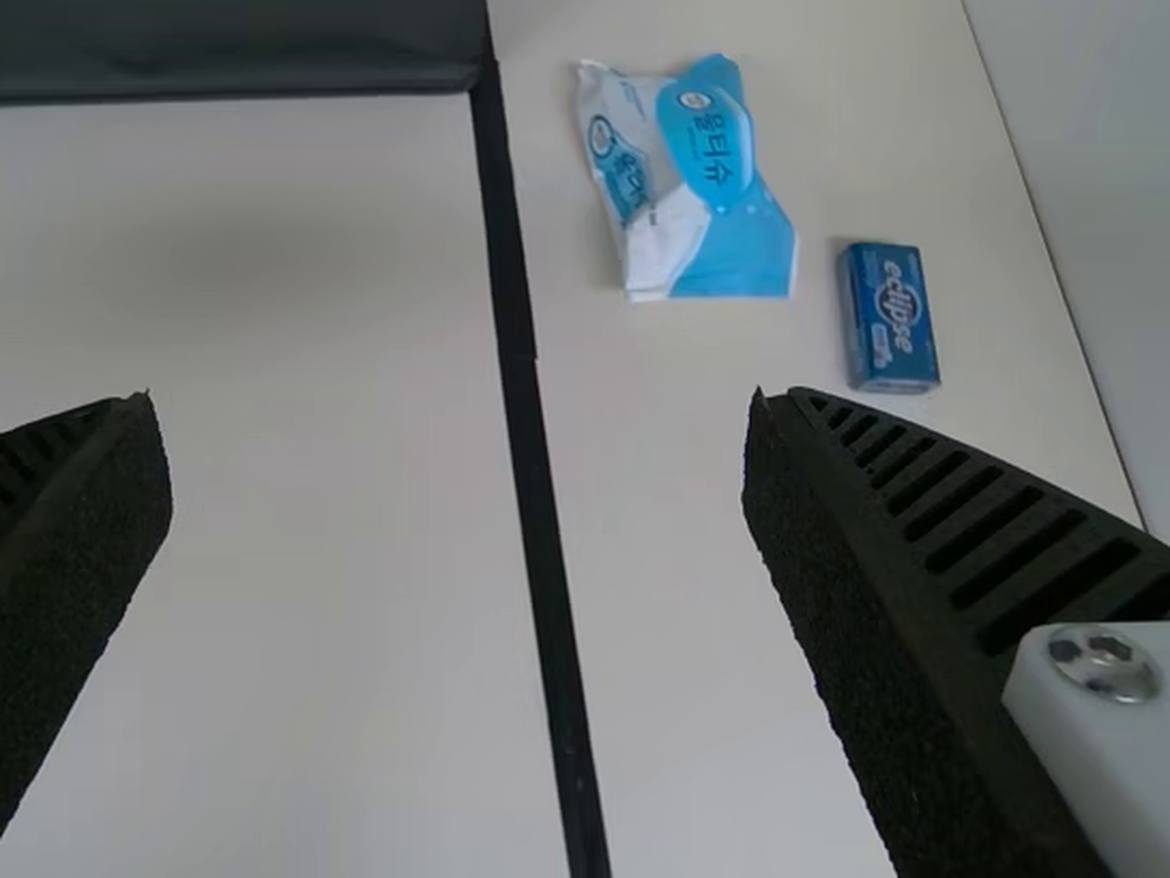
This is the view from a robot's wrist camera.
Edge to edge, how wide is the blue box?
4.2 cm.
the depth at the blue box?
43.0 cm.
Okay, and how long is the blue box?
8.0 cm.
